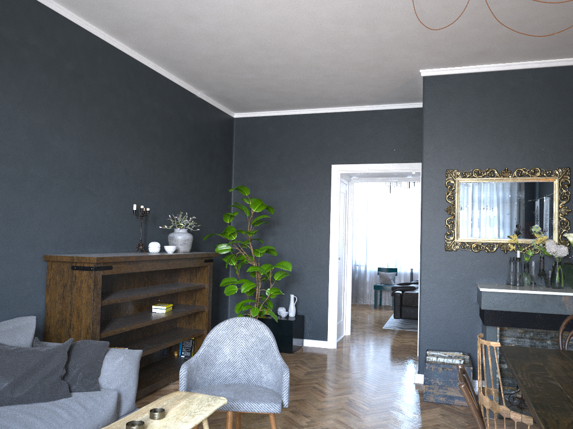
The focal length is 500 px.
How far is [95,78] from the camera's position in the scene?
405 cm

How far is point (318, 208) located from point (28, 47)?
12.3 ft

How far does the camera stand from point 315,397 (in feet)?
13.7

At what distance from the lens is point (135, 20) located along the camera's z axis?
3.87 metres

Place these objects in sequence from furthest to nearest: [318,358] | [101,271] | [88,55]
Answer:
[318,358] > [88,55] > [101,271]

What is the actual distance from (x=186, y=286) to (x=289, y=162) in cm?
233

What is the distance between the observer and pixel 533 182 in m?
4.46

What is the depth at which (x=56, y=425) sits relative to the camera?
247 cm

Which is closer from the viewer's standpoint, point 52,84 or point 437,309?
point 52,84

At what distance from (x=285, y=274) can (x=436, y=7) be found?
297 centimetres

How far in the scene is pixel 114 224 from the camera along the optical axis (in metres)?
4.30

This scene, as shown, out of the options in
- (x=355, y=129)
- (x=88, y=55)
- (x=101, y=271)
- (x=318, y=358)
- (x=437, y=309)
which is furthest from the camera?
(x=355, y=129)

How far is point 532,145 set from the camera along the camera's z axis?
14.8ft

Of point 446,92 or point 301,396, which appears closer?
point 301,396

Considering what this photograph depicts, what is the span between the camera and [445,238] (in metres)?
4.70

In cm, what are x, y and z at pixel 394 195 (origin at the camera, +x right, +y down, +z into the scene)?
(227, -57, 1047)

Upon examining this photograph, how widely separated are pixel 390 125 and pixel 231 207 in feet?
7.54

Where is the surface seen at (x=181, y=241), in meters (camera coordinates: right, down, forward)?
(-1.01, 0.18, 4.76)

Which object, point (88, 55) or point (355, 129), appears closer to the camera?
point (88, 55)

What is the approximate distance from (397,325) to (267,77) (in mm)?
4592

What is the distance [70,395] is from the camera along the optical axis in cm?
275

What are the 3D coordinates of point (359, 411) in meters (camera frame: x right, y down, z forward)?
(0.57, 1.47, 3.86)

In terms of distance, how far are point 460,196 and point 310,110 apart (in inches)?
96.4
